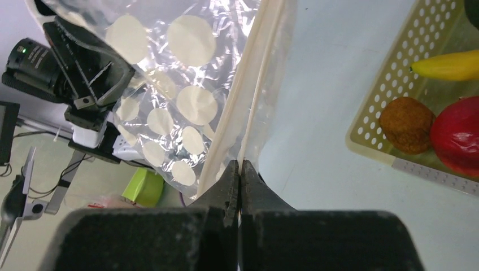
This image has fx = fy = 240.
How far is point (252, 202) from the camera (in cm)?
8.1
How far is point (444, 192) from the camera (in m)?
0.262
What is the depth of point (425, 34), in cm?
30.1
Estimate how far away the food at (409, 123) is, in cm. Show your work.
True size ≈ 5.4 cm
Edges: (395, 146), (422, 104)
Apparent size = √((422 - 395)² + (146 - 104)²) = 50 px
Distance = focal length × true size / apparent size = 240 × 5.4 / 50 = 25.9 cm
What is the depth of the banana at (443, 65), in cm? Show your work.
True size ≈ 2.9 cm
Edges: (443, 54), (445, 80)
Apparent size = √((445 - 443)² + (80 - 54)²) = 26 px
Distance = focal length × true size / apparent size = 240 × 2.9 / 26 = 26.8 cm
